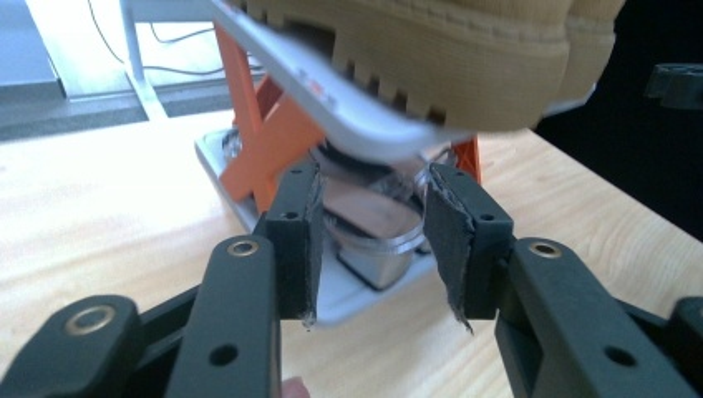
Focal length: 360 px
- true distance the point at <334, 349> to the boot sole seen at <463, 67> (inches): 8.1
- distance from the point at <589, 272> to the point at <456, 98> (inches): 4.1
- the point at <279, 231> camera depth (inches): 3.1
